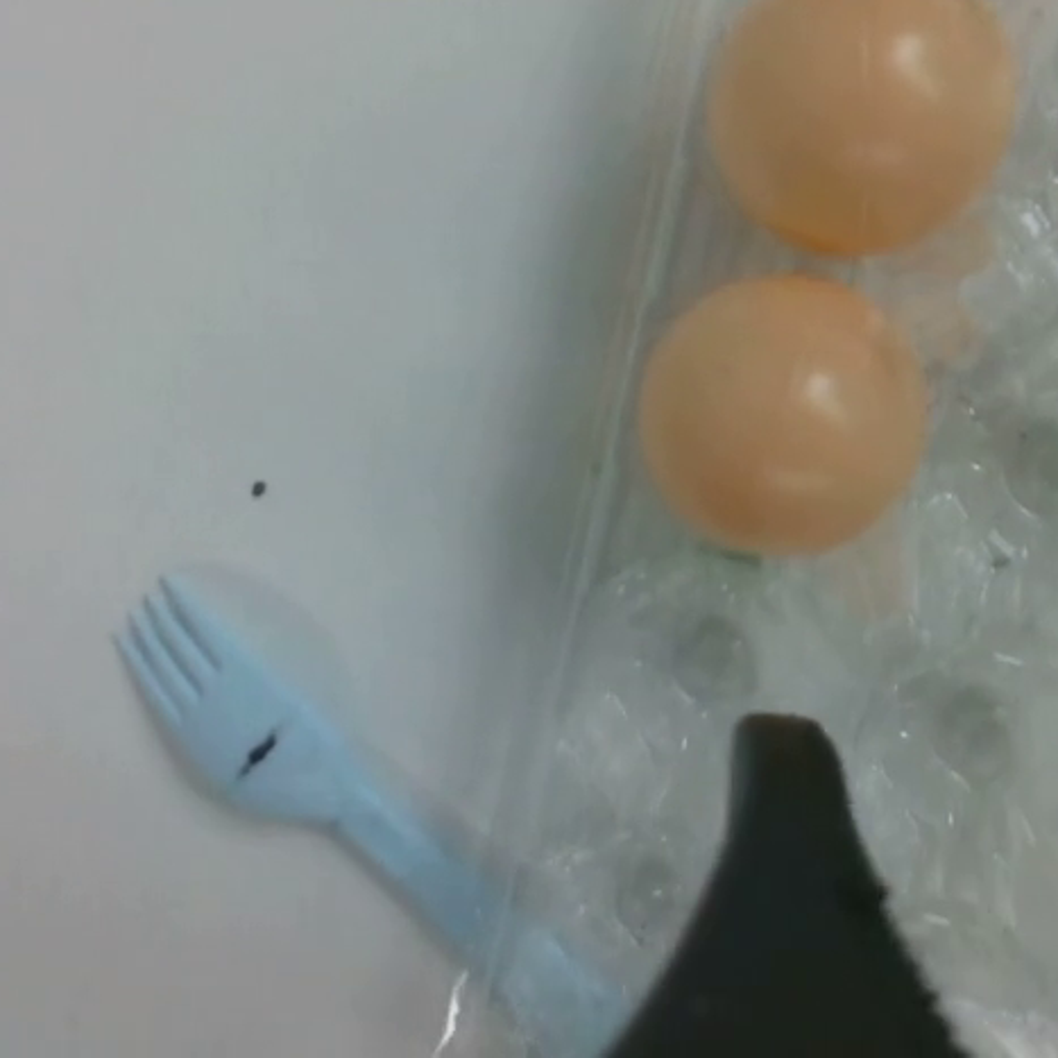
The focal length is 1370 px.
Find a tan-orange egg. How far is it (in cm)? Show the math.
Location: (782, 395)
Edge pixels: (640, 415), (925, 415)
Apparent size = 925 - 640 = 285 px
Actual size ~ 4.2 cm
Distance from the camera = focal length * actual size / apparent size = 1370 * 4.2 / 285 = 20.2 cm
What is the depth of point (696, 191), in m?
0.25
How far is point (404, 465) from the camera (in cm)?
26.3
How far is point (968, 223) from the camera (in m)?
0.23
